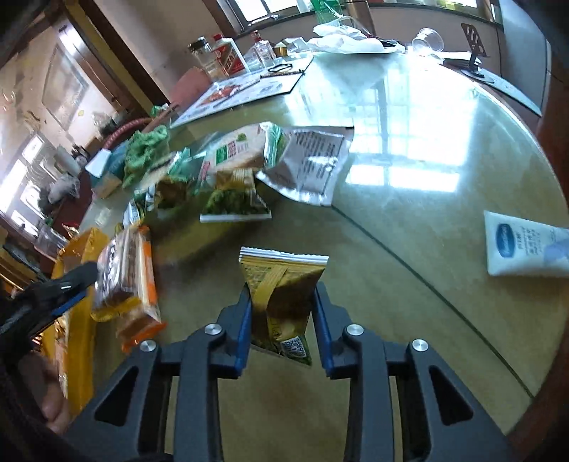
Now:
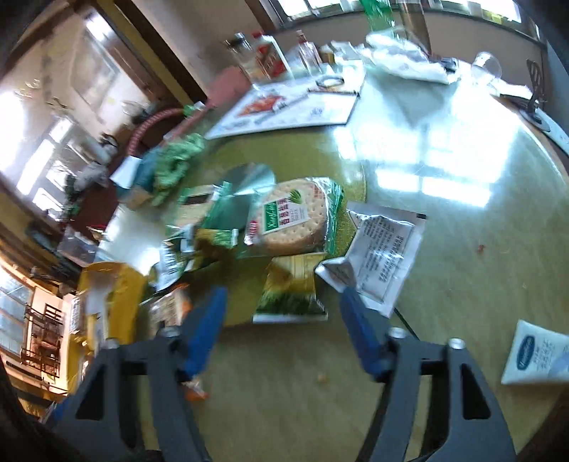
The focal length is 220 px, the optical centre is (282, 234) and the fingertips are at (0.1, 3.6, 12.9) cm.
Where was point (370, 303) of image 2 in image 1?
[310, 198]
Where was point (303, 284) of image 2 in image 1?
[243, 180]
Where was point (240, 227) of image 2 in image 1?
[195, 175]
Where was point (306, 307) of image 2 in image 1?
[248, 202]
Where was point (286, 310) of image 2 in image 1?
[229, 209]
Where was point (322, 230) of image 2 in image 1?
[262, 153]
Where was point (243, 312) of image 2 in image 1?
[194, 243]
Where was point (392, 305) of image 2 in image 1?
[332, 196]
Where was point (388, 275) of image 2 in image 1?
[325, 173]
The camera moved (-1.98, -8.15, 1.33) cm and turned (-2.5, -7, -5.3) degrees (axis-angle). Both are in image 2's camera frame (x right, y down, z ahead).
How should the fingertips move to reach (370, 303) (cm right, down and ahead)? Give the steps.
Same point in image 1: (310, 198)
Lens distortion: small
With the camera's turn undone = (310, 198) rotated by (2.5, 7, 5.3) degrees = (342, 191)
Parallax in y = 191 − 303 = -112 px
Pixels from centre = 191 − 234 = -43 px
Depth = (focal length × move down − pixels from centre × move ahead) ÷ parallax = (220 × (-8.15) − (-43) × 1.33) ÷ (-112) = (-1793 − (-57.19)) ÷ (-112) = -1735.81 ÷ (-112) = 15.5 cm
Right of the camera ≈ 6.8 cm
Down from the camera ≈ 5.3 cm
From the fingertips = (right, down, depth) − fingertips = (6.8, 5.3, 15.5) − (0.1, 3.6, 12.9) = (6.7, 1.7, 2.6) cm
If I closed now, would that point be between the fingertips? no
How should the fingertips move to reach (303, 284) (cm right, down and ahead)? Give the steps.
Same point in image 1: (243, 180)
Lens distortion: small
With the camera's turn undone = (243, 180) rotated by (2.5, 7, 5.3) degrees = (275, 168)
Parallax in y = 168 − 284 = -116 px
Pixels from centre = 168 − 234 = -66 px
Depth = (focal length × move down − pixels from centre × move ahead) ÷ parallax = (220 × (-8.15) − (-66) × 1.33) ÷ (-116) = (-1793 − (-87.78)) ÷ (-116) = -1705.22 ÷ (-116) = 14.7 cm
Right of the camera = (x − centre x) × depth ÷ focal length = (303 − 282) × 14.7 ÷ 220 = 1.4 cm
Down from the camera = (y − centre y) × depth ÷ focal length = (284 − 234) × 14.7 ÷ 220 = 3.3 cm
From the fingertips = (right, down, depth) − fingertips = (1.4, 3.3, 14.7) − (0.1, 3.6, 12.9) = (1.3, -0.3, 1.8) cm
If I closed now, would that point be between the fingertips? no
